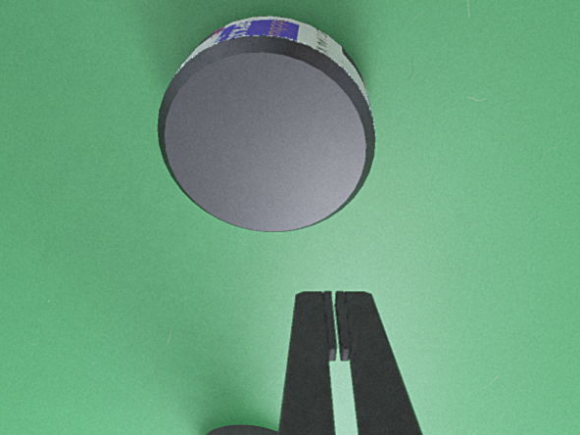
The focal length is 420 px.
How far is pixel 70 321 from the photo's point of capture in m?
0.295

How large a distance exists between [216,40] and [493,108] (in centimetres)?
11.9

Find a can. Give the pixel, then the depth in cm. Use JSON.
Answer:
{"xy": [267, 125], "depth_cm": 15.5}

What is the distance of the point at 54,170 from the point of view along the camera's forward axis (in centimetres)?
21.5

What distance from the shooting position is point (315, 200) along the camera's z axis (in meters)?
0.174

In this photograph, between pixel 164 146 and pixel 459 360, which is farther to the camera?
pixel 459 360

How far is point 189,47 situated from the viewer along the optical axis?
0.173m

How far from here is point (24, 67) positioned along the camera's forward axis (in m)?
0.182

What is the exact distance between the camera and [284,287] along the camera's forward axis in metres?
0.260

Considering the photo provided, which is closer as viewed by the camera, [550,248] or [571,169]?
[571,169]

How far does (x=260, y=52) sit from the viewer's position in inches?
5.45

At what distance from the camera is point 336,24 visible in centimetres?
16.5

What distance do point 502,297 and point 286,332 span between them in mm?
138

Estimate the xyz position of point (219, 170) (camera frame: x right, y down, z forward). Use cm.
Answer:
(-2.8, -1.9, 16.8)

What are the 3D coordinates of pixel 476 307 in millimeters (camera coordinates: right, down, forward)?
(116, 56, 261)

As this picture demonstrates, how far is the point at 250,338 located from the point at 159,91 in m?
0.180

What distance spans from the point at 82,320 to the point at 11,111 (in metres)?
0.156

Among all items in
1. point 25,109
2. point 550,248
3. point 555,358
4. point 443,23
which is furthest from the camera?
point 555,358
